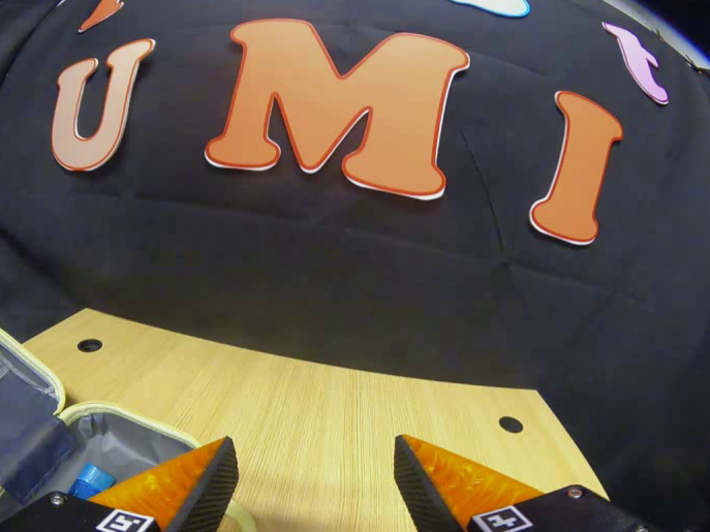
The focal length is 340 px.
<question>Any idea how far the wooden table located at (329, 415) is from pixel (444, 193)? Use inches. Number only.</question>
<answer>16.2</answer>
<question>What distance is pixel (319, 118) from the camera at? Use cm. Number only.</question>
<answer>40.8</answer>
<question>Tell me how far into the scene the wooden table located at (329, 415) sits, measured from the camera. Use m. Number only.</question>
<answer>0.464</answer>
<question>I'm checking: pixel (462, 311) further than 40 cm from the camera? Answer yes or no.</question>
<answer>Yes.</answer>
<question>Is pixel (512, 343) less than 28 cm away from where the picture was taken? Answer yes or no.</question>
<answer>No.</answer>
